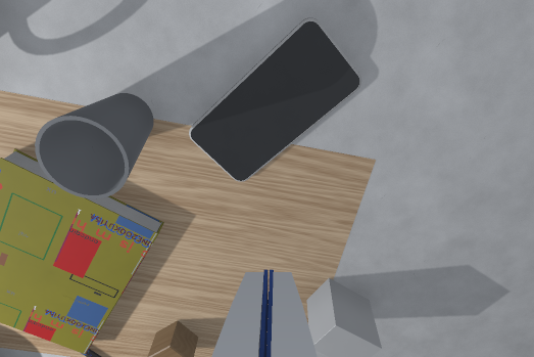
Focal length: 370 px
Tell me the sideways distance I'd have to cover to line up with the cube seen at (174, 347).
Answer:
12.6 cm to the left
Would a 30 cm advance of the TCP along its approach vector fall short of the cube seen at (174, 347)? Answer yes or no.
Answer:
no
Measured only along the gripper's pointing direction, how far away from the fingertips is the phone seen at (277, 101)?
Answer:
22.9 cm
